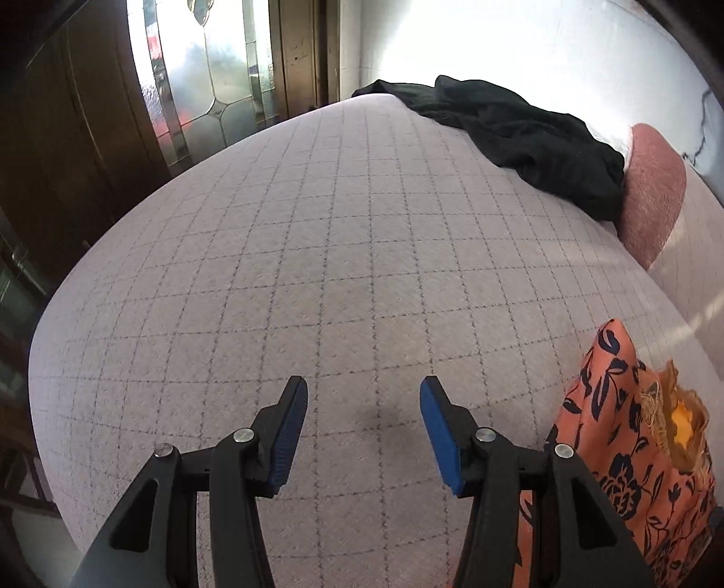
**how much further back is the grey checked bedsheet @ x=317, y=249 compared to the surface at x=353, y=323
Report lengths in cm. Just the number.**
3.4

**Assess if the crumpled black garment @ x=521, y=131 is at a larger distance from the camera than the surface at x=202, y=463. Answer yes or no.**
yes

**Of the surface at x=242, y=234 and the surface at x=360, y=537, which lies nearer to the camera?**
surface at x=360, y=537

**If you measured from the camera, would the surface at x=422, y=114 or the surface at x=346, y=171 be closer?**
surface at x=346, y=171

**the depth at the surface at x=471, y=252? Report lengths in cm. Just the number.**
22.8

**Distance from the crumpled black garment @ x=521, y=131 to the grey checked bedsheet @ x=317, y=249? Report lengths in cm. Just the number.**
34.2

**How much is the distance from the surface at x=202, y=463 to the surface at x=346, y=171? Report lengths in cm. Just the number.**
30.2

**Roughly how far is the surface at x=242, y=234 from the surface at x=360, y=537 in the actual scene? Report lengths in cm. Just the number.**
24.6

